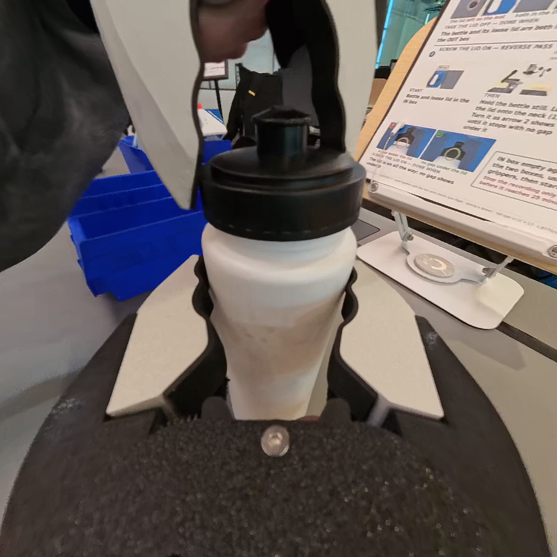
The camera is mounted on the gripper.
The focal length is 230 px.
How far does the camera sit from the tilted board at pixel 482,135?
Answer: The distance between the lens and the tilted board at pixel 482,135 is 0.261m.
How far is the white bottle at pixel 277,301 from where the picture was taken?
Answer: The image puts the white bottle at pixel 277,301 at a depth of 0.092m.
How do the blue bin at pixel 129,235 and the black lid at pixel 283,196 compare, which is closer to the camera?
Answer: The blue bin at pixel 129,235 and the black lid at pixel 283,196 differ in depth, and the closer of them is the black lid.
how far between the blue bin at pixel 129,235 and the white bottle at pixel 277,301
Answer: A straight line from the blue bin at pixel 129,235 to the white bottle at pixel 277,301 would be 0.250m long.
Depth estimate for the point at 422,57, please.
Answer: Relative to the camera, the point at 422,57 sits at a depth of 0.306m.
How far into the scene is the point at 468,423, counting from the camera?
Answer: The camera is separated from the point at 468,423 by 0.056m.
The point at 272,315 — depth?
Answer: The image puts the point at 272,315 at a depth of 0.096m.
